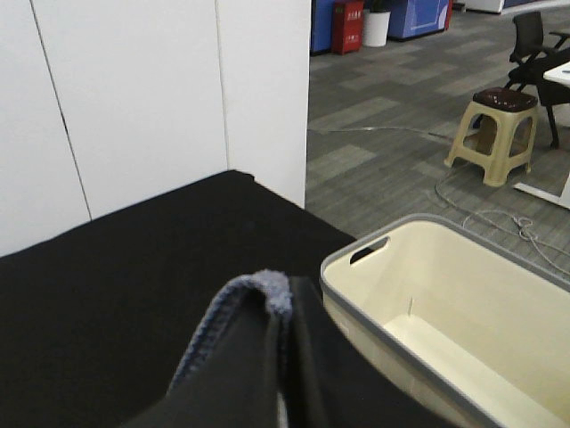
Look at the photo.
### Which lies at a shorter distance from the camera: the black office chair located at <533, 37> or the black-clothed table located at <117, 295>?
Going with the black-clothed table.

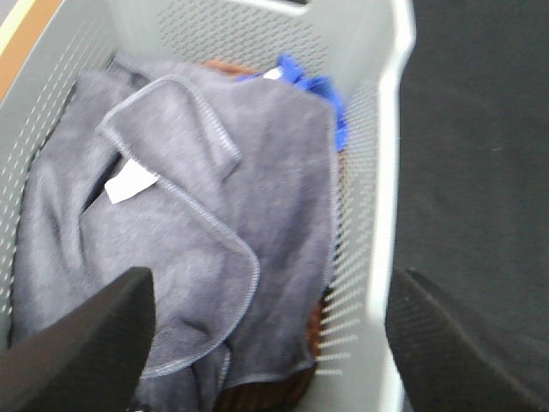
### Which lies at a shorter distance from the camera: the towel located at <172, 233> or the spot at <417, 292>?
Going with the spot at <417, 292>.

